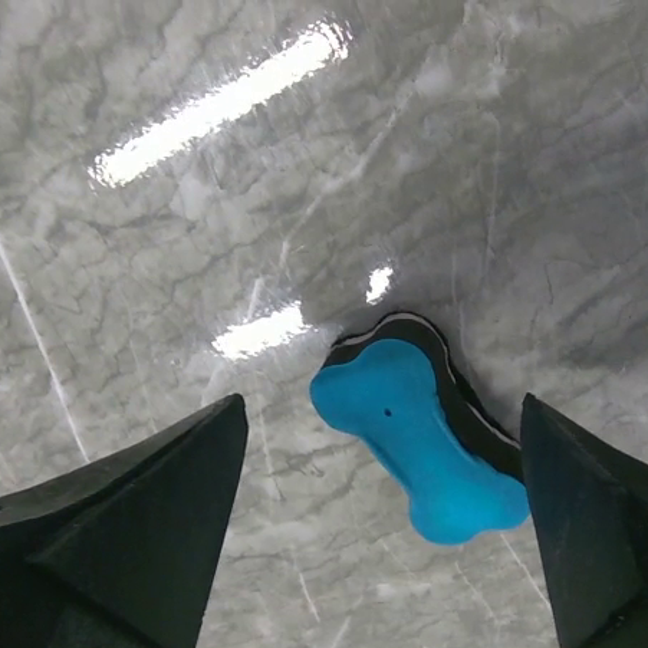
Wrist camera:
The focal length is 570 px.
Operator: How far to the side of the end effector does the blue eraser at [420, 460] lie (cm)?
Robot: right 1.1
